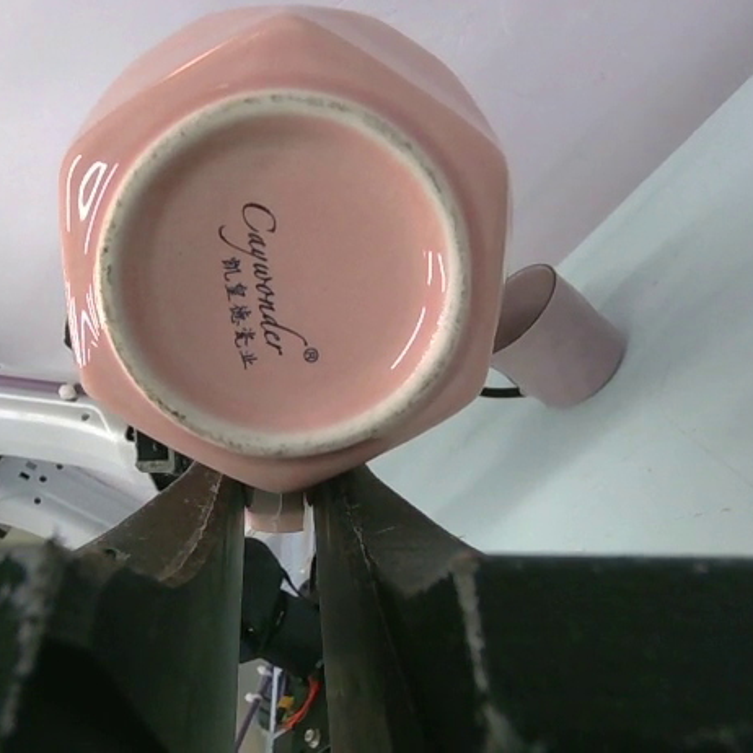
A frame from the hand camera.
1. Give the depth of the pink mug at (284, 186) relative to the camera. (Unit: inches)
3.4 inches
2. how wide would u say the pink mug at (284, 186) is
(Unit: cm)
6.2 centimetres
